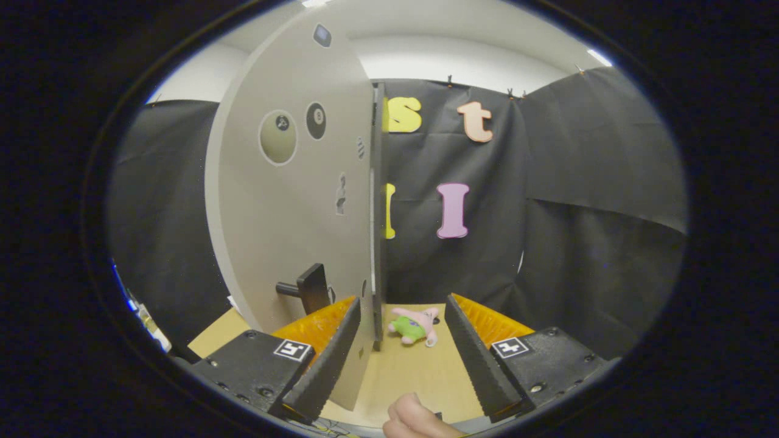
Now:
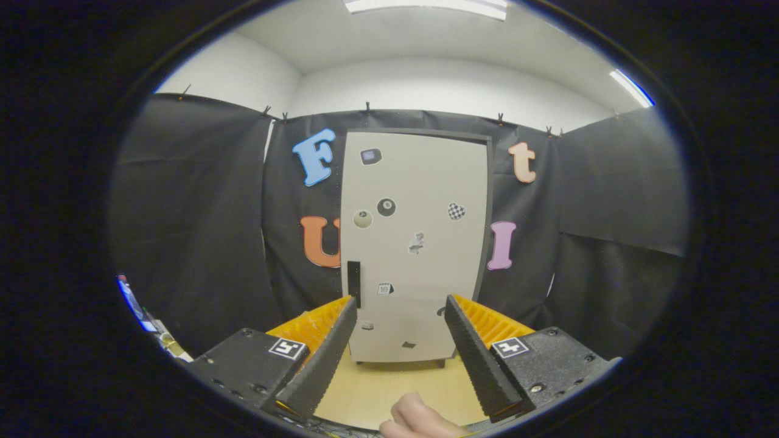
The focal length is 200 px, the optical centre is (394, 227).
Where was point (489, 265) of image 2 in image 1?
[439, 233]
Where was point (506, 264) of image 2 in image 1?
[460, 232]
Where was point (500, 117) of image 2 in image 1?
[449, 78]
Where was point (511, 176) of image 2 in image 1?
[461, 135]
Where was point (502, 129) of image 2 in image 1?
[451, 90]
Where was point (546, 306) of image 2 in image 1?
[517, 286]
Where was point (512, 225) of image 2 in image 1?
[464, 187]
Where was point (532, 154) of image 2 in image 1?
[487, 114]
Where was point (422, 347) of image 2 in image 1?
hidden
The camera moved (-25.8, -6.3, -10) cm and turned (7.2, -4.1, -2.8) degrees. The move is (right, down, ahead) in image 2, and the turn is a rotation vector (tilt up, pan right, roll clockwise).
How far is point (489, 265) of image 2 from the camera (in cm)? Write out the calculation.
Match in image 1: (439, 233)
Lens distortion: too large to triangulate
Depth ≈ 102.7 cm
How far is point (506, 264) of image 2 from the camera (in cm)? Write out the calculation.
Match in image 1: (460, 232)
Lens distortion: too large to triangulate
Depth ≈ 101.1 cm
